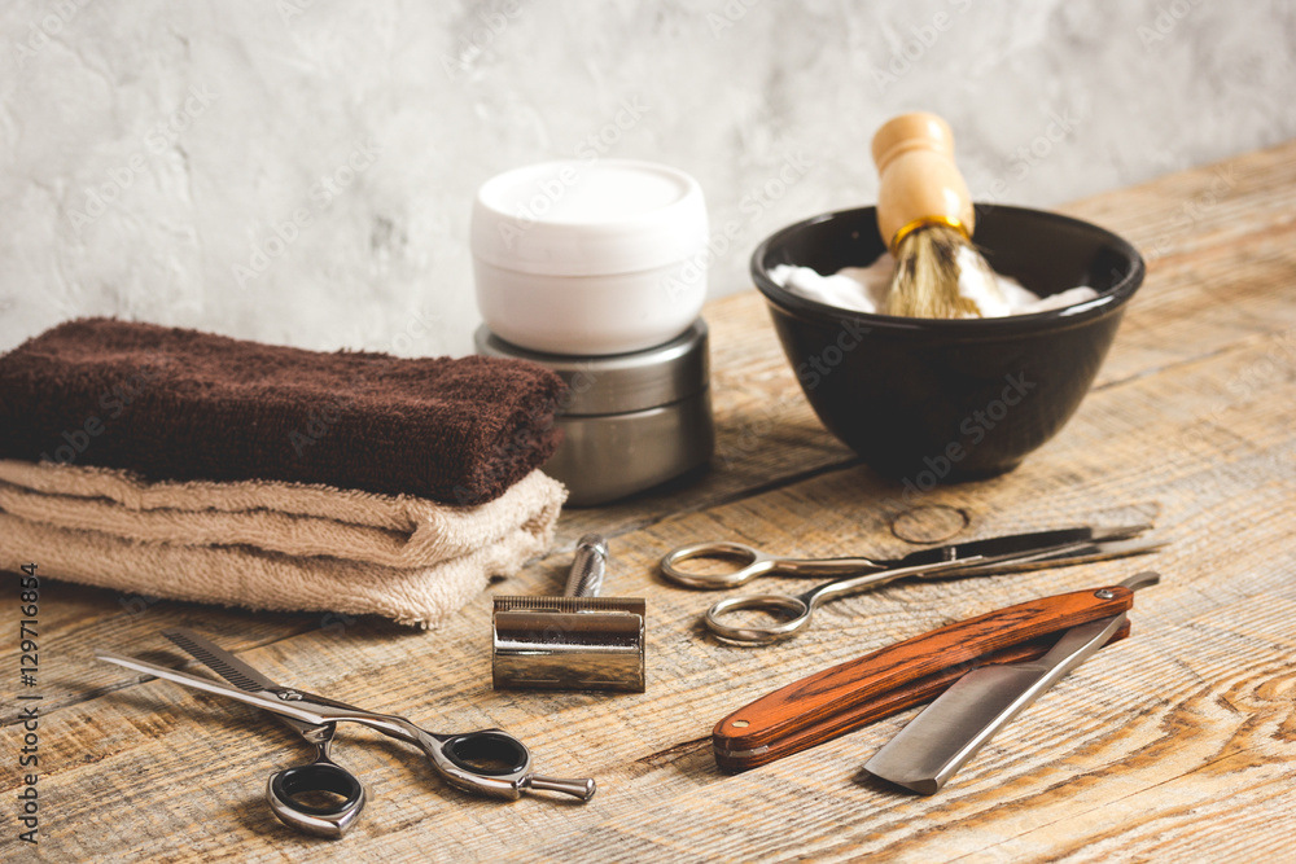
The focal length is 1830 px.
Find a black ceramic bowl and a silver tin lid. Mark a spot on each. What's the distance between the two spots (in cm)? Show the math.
Black ceramic bowl: at (950, 364), depth: about 56.3 cm
Silver tin lid: at (618, 373), depth: about 58.9 cm
Difference across the image: about 10.2 cm
Depth difference = 58.9 - 56.3 = 2.6 cm
Total distance = sqrt(difference across the image^2 + depth difference^2) = sqrt(10.2^2 + 2.6^2) = 10.5 cm
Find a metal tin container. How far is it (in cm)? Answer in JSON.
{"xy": [627, 415], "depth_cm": 59.6}
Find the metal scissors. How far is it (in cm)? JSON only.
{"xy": [320, 723], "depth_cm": 48.6}
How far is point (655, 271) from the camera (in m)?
0.58
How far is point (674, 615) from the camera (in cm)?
54.9
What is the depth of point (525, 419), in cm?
54.7
